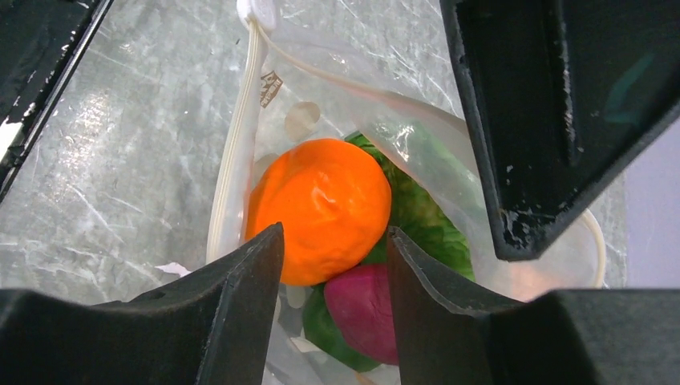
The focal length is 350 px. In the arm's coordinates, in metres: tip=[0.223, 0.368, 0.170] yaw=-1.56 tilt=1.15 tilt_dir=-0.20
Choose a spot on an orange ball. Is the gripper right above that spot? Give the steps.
Orange ball: pixel (321, 200)
Spot straight below the gripper: (313, 239)
Gap right in the picture ≈ 0.001 m
Gap up in the picture ≈ 0.018 m
Picture right, in the arm's axes = (cos(yaw), sin(yaw)) = (cos(-1.56), sin(-1.56)) = (0.011, -1.000)
Picture up, in the arm's axes = (-sin(yaw), cos(yaw)) = (1.000, 0.011)
Move = gap right * picture right + gap up * picture up = 0.001 * (0.011, -1.000) + 0.018 * (1.000, 0.011) = (0.018, -0.001) m
New position = tip + move = (0.223, 0.368) + (0.018, -0.001) = (0.241, 0.367) m
Distance to move = sqrt(0.018^2 + (-0.001)^2) = 0.018 m
Lined up (within 0.02 m)? 0.018 < 0.02, so yes
